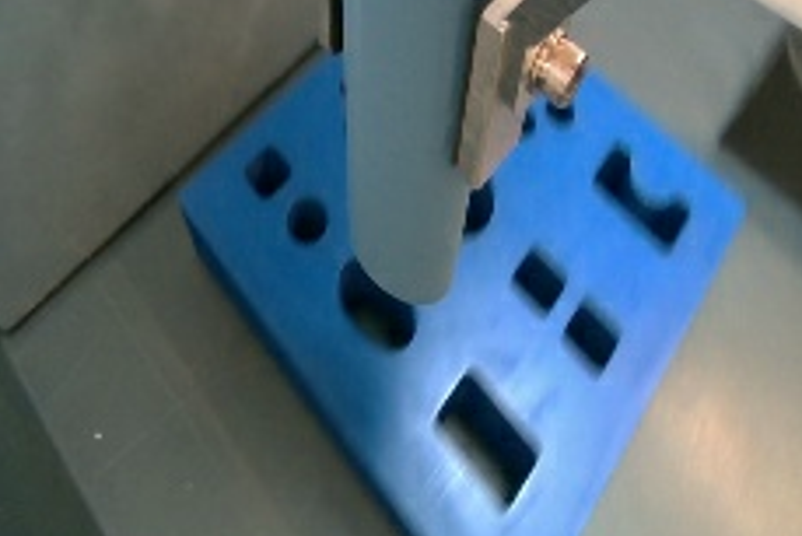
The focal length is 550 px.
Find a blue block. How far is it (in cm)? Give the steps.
Pixel: (492, 418)
Edge pixels: (331, 429), (663, 133)
Size in pixels = sqrt((663 - 331)**2 + (429 - 133)**2) = 445 px
Real size ~ 23.4 cm
Depth = focal length * real size / size in pixels = 550 * 23.4 / 445 = 28.9 cm
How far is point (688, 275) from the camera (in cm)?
29.1
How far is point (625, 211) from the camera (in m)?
0.327
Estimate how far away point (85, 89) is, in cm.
32.0
